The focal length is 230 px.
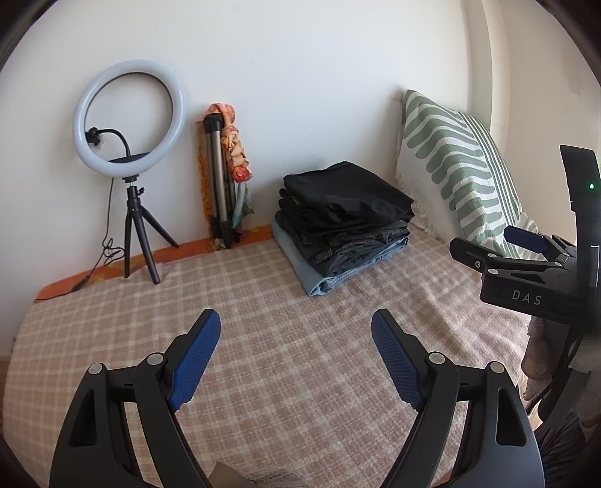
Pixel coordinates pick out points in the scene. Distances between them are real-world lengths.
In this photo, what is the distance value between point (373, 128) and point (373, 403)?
68.6 centimetres

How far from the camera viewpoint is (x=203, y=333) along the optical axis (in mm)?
91

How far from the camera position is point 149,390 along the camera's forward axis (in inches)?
2.09

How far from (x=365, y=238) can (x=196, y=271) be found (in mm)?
341

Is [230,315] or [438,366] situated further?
[230,315]

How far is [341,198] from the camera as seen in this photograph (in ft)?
1.205

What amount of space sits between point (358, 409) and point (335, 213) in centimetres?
29.1

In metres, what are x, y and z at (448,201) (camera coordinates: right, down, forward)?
(0.438, -0.135, 0.550)

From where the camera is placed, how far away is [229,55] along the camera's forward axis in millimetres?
359

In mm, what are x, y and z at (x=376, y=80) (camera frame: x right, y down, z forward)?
(237, -499, 518)

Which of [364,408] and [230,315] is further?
[230,315]

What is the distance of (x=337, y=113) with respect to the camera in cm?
53.9

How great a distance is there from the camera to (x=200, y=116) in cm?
41.5

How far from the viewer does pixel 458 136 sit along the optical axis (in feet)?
1.733

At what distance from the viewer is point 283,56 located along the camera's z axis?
40.4 cm

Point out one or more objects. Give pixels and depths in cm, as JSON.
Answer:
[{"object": "orange scarf", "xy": [235, 149], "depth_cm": 42.7}, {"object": "checked bedspread", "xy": [286, 376], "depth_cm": 26.6}, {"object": "small tripod", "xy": [134, 210], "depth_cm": 37.9}, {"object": "green-striped pillow", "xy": [455, 165], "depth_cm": 49.5}]

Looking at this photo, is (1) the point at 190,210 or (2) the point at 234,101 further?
(1) the point at 190,210

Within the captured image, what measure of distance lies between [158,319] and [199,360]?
323mm
